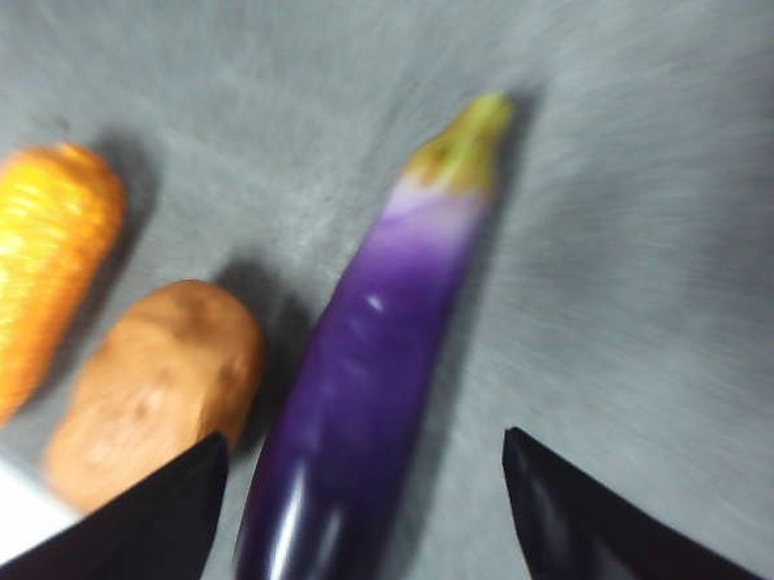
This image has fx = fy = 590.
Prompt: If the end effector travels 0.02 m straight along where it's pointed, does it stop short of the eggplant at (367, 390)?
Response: yes

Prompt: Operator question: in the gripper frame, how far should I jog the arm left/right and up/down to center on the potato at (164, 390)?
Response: Move 2.6 in to the left and 0.9 in down.

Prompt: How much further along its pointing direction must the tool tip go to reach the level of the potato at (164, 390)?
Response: Something like 2.6 in.

